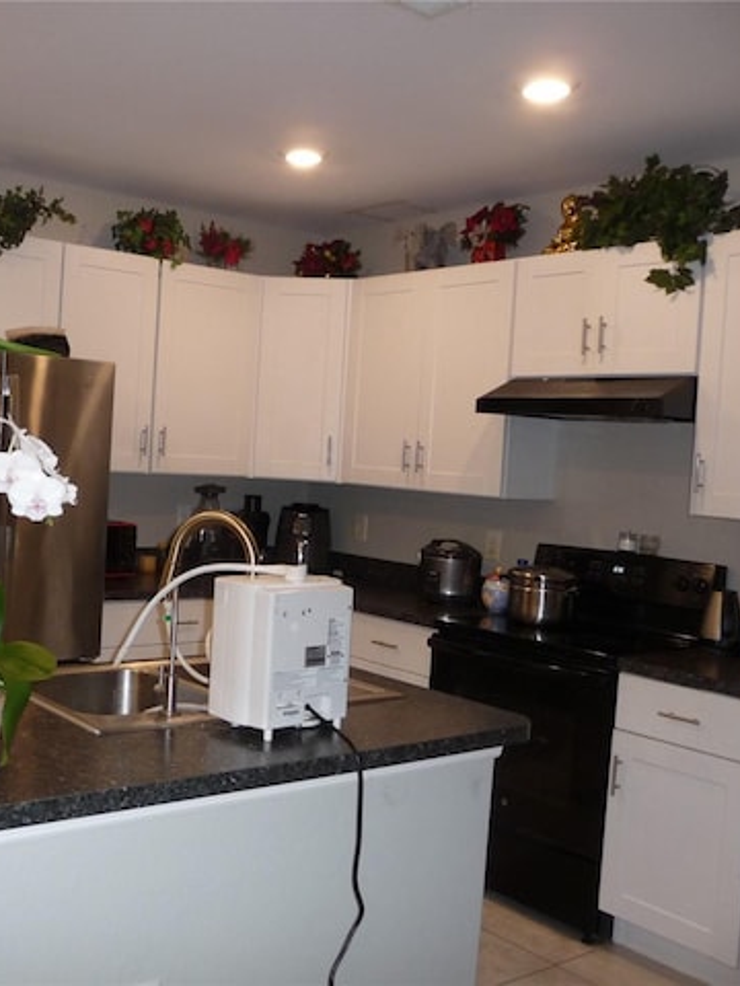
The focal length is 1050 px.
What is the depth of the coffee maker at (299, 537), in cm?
475.0
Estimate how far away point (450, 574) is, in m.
4.125
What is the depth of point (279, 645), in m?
1.877
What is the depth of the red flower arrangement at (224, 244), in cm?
440.6
